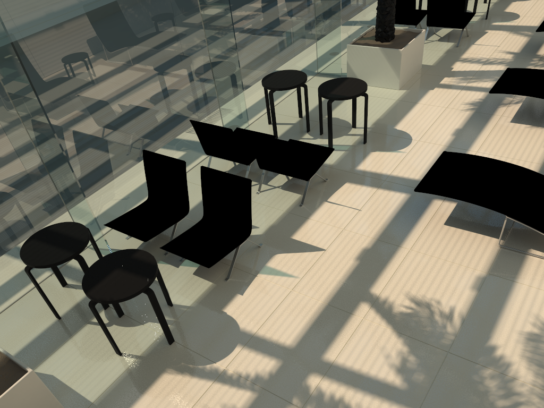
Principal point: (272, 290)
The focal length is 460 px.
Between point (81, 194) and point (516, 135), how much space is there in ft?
18.9

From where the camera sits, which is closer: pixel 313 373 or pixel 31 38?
pixel 313 373

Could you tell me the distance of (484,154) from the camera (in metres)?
6.23

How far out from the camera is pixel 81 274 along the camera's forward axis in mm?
5431

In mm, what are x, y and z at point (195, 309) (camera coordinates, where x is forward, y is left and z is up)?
(4810, 792, -206)

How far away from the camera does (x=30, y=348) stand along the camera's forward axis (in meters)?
4.70

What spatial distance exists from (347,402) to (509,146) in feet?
15.0

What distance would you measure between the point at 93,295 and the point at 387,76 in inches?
252

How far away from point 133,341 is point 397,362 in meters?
2.53

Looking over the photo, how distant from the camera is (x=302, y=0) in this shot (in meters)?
7.67

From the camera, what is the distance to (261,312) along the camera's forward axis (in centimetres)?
468

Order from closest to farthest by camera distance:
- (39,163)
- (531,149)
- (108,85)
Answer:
(39,163) → (108,85) → (531,149)

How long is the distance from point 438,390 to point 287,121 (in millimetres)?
5306

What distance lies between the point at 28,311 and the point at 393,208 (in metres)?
4.36

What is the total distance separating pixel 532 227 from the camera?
15.1 ft

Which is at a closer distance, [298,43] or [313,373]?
[313,373]

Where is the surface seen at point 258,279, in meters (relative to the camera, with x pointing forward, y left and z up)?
(5.03, 0.15, 0.12)

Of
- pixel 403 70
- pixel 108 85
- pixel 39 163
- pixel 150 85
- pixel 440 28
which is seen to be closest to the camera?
pixel 39 163

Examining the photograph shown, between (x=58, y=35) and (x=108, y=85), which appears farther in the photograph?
(x=108, y=85)

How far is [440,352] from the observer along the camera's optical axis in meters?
4.10

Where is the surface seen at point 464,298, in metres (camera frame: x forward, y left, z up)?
(4.50, -1.87, -0.08)

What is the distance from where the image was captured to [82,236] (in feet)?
15.2

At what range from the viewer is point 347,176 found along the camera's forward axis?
245 inches
